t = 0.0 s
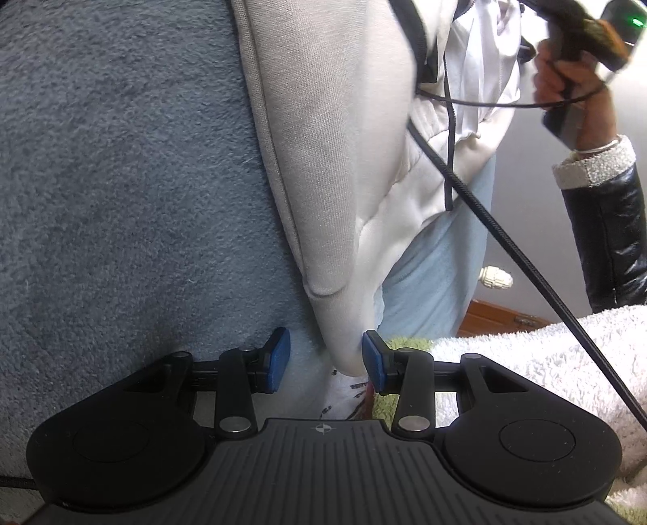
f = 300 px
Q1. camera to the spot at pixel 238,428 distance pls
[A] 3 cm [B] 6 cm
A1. B

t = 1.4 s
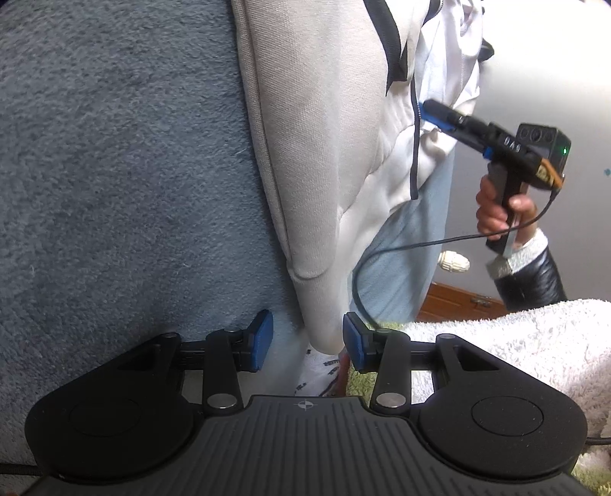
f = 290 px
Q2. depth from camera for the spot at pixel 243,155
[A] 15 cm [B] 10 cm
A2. B

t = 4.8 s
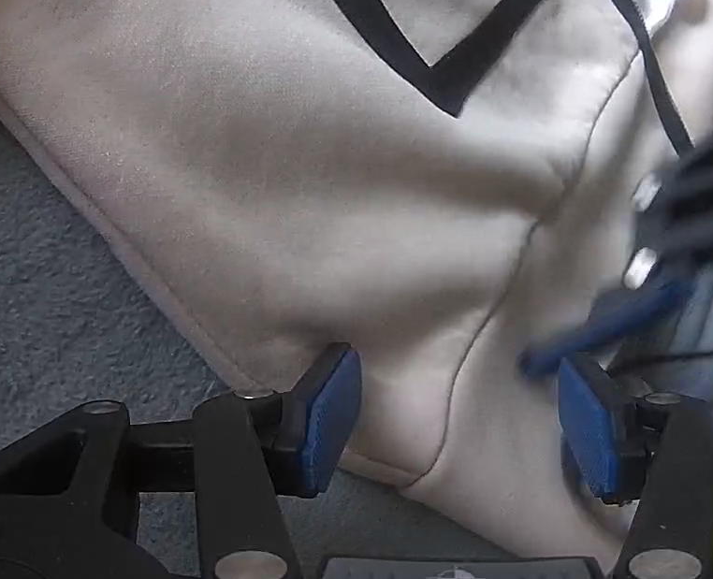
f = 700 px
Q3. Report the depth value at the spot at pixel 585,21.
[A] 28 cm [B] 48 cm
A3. A

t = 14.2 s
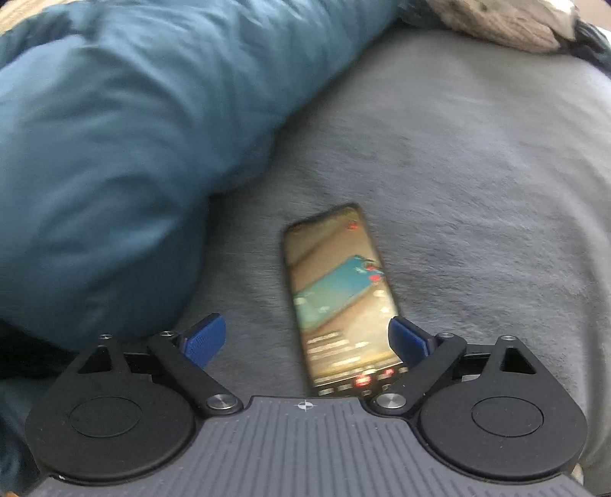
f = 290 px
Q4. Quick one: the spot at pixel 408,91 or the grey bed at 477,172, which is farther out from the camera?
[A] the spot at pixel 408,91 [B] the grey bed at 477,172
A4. A

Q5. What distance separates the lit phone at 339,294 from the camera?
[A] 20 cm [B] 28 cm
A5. A

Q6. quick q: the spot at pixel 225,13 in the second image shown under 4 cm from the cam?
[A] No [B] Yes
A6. A

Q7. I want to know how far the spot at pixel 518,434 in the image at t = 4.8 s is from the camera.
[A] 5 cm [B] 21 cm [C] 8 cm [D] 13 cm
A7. B

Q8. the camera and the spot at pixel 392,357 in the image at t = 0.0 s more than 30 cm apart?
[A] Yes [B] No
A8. B

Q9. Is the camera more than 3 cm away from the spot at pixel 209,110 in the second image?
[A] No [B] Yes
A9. B

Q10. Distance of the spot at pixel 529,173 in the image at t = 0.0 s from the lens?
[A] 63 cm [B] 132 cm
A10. B

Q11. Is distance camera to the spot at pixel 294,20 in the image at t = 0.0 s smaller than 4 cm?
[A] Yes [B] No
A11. B

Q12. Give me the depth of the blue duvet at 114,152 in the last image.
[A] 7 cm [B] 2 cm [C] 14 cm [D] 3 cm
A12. C

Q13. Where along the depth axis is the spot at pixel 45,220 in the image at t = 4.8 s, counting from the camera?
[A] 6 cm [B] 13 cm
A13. B

